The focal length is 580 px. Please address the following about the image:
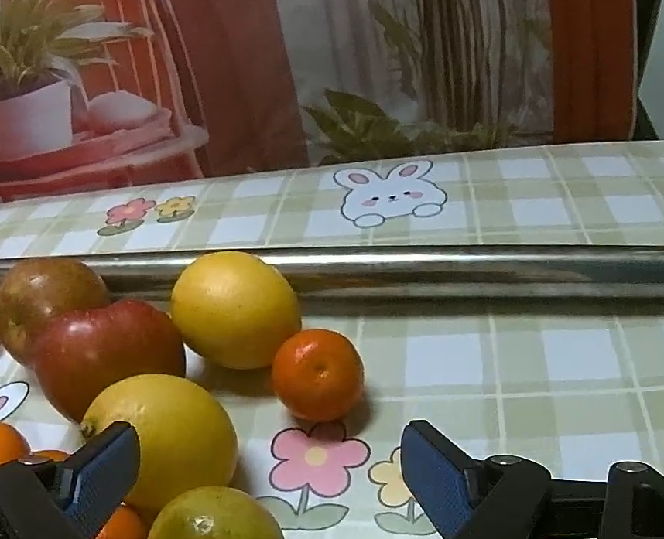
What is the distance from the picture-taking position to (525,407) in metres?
0.23

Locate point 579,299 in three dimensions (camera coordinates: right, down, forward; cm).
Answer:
(12.8, 1.4, 28.0)

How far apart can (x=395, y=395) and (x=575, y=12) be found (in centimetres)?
49.0

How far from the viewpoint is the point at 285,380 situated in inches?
9.35

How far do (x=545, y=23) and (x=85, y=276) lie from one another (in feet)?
1.69

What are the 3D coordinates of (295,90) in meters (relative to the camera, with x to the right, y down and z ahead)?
(-0.038, -0.196, 0.614)

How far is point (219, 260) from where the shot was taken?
26.7cm

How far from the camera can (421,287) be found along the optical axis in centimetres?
28.6

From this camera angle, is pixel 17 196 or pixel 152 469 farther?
pixel 17 196

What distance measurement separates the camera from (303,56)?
58.9cm

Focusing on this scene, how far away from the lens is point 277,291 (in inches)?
10.36

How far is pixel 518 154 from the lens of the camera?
423 millimetres

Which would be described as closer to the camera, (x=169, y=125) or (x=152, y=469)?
(x=152, y=469)

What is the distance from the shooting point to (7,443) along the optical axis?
0.724ft

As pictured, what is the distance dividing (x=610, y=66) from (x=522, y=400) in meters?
0.49

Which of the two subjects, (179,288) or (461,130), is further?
(461,130)

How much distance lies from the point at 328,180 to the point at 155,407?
0.26 m

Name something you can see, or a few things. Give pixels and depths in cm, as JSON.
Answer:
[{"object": "lemon", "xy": [166, 436], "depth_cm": 19.1}, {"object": "mandarin", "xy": [318, 376], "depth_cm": 23.3}]
